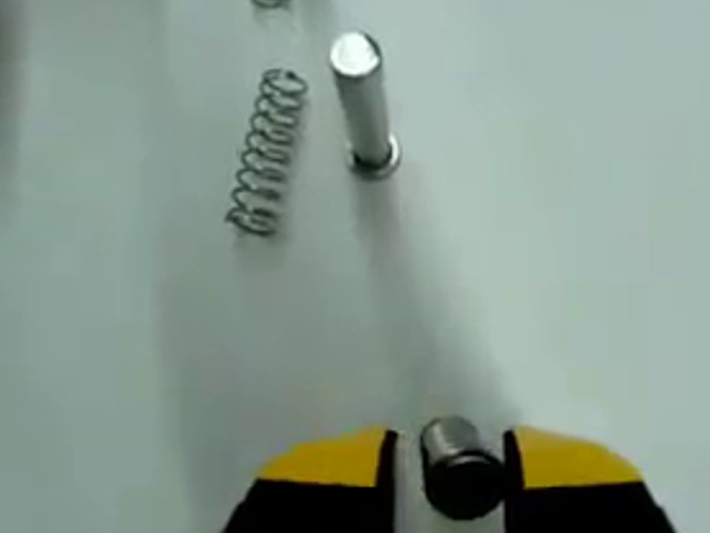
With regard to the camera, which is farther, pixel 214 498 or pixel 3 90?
pixel 3 90

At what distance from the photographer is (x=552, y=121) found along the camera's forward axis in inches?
6.48

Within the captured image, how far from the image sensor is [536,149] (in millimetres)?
164

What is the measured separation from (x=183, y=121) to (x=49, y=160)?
0.059m

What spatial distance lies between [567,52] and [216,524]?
197 mm

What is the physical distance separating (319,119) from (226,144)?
3.2 cm

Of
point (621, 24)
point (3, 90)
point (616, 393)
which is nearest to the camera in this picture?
point (616, 393)

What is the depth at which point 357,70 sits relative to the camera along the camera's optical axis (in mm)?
111

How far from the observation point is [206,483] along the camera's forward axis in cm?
15.4

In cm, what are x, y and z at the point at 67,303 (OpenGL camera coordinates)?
(-10.0, -1.6, -17.0)

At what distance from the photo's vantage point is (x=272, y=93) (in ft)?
0.580

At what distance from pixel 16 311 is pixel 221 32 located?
0.129 meters

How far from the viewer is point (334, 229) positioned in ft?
0.542

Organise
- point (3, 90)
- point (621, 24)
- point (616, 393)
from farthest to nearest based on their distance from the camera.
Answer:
point (3, 90)
point (621, 24)
point (616, 393)

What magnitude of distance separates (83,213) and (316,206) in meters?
0.086

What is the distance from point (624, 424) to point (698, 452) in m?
0.029

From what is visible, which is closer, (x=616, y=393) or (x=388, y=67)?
(x=616, y=393)

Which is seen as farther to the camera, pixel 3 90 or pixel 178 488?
pixel 3 90

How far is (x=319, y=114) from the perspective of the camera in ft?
0.569

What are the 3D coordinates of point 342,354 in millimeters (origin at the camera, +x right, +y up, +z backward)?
(-4, -26, -158)

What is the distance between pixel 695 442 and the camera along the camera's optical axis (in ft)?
0.459

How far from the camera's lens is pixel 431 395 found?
0.153m

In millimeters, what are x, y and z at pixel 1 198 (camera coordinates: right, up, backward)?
(-142, 20, -181)
